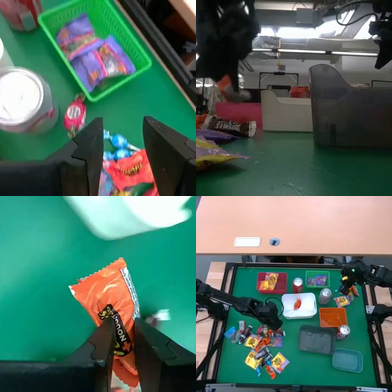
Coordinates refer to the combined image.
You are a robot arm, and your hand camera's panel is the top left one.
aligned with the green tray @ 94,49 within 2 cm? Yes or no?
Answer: No
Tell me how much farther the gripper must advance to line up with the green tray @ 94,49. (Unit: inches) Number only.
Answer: 8.0
